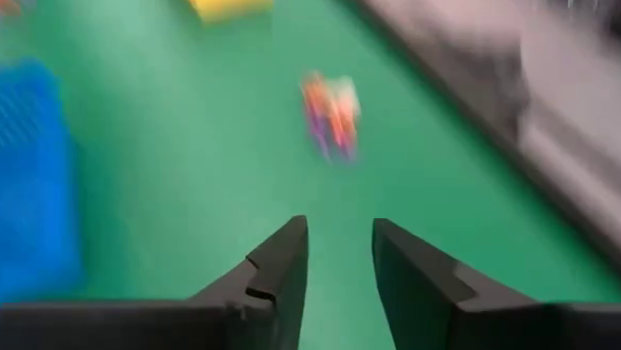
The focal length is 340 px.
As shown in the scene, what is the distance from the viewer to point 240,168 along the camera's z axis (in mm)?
263

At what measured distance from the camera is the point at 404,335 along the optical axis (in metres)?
0.079

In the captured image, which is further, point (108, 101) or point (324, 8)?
point (324, 8)

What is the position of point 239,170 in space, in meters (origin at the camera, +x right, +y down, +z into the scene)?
(-0.054, -0.004, 0.261)

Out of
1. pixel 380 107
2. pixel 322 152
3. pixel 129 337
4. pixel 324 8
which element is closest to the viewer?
pixel 129 337

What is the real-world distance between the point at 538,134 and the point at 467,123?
0.064 metres

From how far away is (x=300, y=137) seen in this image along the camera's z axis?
0.935ft

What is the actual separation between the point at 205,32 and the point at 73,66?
124 millimetres

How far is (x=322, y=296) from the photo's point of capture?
212mm

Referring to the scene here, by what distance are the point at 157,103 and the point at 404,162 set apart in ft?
0.701

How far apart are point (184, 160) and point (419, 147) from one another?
0.191 m

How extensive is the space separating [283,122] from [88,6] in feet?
0.801

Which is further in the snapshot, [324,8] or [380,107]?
[324,8]

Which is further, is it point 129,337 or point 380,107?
point 380,107

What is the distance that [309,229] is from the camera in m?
0.238

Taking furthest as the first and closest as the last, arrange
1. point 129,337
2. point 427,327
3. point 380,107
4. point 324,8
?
point 324,8, point 380,107, point 427,327, point 129,337

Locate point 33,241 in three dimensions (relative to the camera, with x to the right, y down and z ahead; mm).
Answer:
(-176, 42, 214)

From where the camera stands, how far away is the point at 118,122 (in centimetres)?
27.5

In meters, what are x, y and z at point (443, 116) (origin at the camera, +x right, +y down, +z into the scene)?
(0.122, -0.054, 0.313)

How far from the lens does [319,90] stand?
1.040ft

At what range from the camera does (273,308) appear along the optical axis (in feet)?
0.191

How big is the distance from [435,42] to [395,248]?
0.359 metres

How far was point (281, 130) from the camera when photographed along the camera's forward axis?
28.8 centimetres
